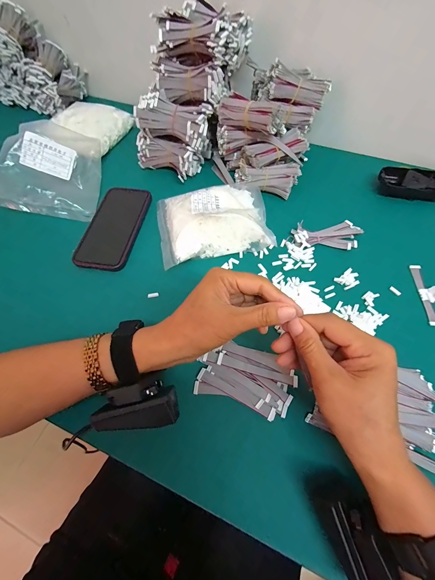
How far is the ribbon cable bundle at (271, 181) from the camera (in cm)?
41.7
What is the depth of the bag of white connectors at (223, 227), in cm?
37.6
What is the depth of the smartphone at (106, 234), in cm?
39.0
